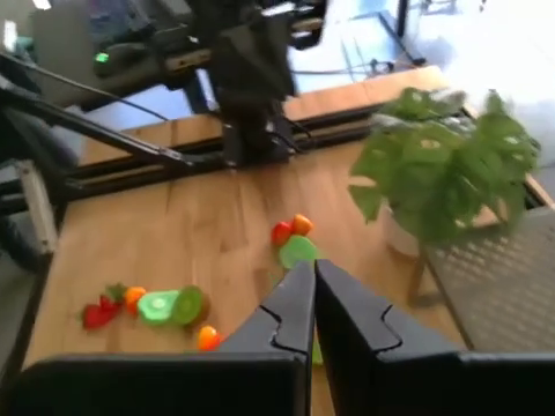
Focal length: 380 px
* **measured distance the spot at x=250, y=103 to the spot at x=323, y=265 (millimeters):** 522
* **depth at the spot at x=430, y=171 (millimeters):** 341
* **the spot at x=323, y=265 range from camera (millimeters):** 99
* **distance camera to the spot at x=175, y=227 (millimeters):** 609
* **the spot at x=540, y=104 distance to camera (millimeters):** 1958
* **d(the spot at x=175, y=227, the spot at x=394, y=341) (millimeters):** 579
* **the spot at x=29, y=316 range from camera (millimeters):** 539
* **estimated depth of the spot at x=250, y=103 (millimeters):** 587
